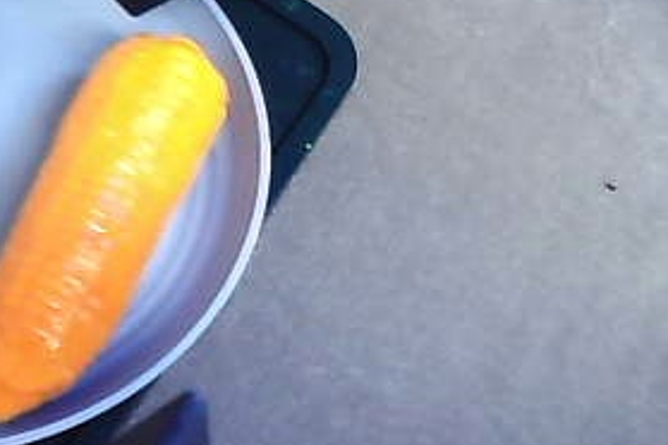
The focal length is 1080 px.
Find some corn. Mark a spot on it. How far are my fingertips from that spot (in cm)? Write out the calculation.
Where the fingertips would meet: at (472, 418), depth ≈ 12.3 cm
Corn: at (140, 130), depth ≈ 36.6 cm
Forward = object depth - fingertip depth = 36.6 - 12.3 = 24.3 cm
Right of the fingertips ≈ -11.0 cm
Down from the fingertips ≈ -3.9 cm
Distance = sqrt(forward^2 + right^2 + down^2) = sqrt(24.3^2 + (-11.0)^2 + (-3.9)^2) = 27.0 cm
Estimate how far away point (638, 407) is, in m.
0.44
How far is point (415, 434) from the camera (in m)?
0.40
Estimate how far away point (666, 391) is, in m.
0.44
